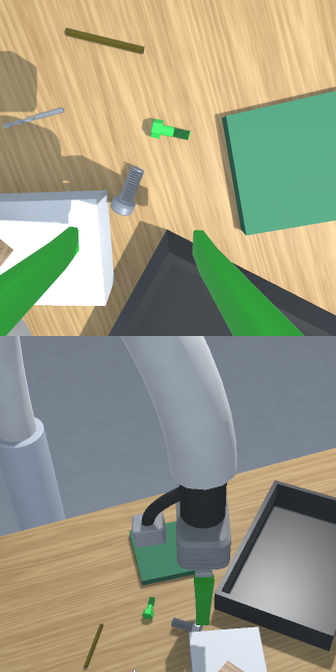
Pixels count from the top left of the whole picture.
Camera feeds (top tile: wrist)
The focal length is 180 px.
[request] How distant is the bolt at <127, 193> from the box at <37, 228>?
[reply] 7.0 cm
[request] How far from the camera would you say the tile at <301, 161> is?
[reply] 14.4 cm
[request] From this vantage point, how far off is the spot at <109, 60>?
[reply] 13.6 cm
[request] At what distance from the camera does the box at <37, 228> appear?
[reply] 12.1 cm
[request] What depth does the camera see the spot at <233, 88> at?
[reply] 14.4 cm
